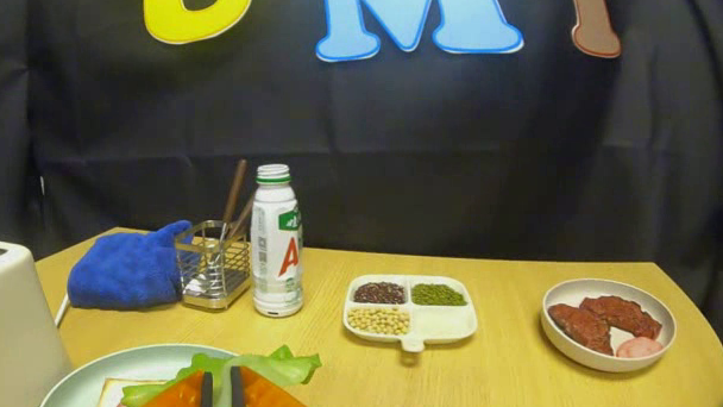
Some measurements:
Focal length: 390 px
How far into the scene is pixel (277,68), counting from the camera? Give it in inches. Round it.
26

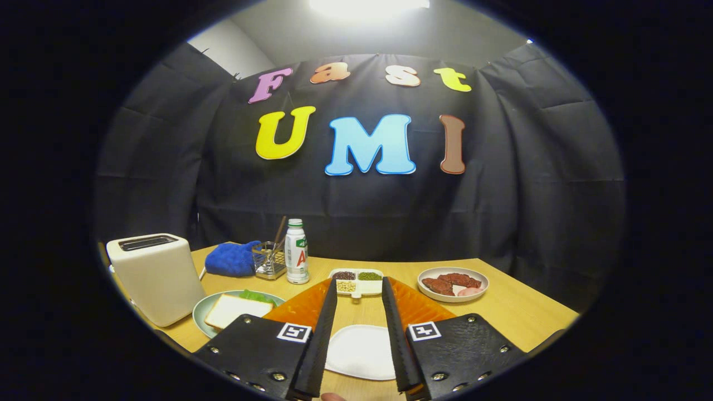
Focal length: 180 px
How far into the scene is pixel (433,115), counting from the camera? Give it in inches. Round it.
27

